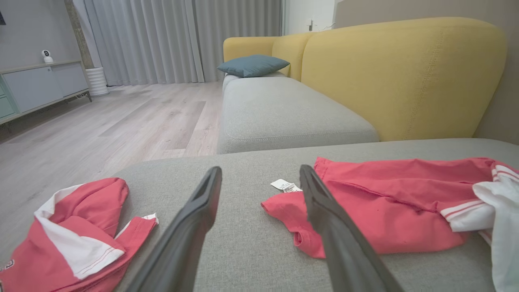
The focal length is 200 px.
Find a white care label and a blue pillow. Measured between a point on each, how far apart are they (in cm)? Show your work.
White care label: pixel (282, 185), depth ≈ 33.9 cm
Blue pillow: pixel (256, 65), depth ≈ 163.6 cm
Difference across the image ≈ 79.5 cm
Depth difference = 163.6 − 33.9 = 129.7 cm
Total distance = √(difference across the image² + depth difference²) = √(79.5² + 129.7²) = 152.1 cm
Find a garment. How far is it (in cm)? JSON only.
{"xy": [71, 256], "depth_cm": 20.3}
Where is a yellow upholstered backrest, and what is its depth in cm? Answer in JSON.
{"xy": [411, 71], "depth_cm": 59.0}
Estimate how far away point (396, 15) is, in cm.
97.7
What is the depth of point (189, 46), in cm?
327.0
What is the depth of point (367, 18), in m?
1.20
